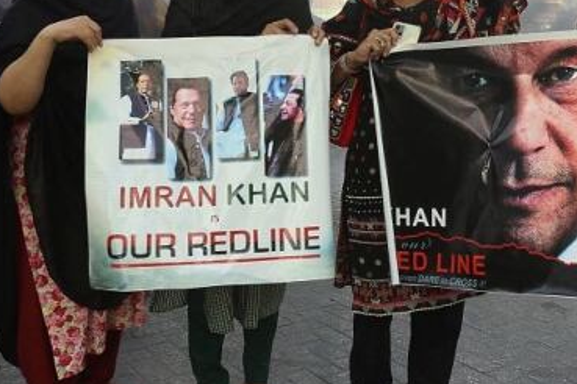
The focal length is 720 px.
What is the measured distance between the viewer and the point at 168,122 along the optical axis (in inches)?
97.8

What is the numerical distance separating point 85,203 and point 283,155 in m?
0.71

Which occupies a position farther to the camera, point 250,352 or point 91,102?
point 250,352

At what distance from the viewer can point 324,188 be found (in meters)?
2.50

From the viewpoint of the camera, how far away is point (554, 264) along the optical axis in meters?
2.27

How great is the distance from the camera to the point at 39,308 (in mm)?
2663

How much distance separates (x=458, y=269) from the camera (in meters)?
2.37

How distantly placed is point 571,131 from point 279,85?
987 millimetres

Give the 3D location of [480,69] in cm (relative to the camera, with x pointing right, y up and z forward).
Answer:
(63, 40, 229)

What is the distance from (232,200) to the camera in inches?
98.5

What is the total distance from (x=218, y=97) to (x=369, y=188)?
2.00 feet

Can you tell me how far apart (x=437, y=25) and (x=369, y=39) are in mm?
253

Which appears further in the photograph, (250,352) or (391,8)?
(250,352)

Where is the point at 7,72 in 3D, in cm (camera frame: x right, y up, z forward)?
(-91, 39, 241)

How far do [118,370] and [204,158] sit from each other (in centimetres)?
145

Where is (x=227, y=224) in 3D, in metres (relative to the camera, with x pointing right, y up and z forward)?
(-0.20, -0.11, 2.50)

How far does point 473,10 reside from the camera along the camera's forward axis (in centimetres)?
235

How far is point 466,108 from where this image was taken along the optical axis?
233cm

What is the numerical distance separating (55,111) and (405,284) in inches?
52.8

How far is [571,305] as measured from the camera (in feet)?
14.0
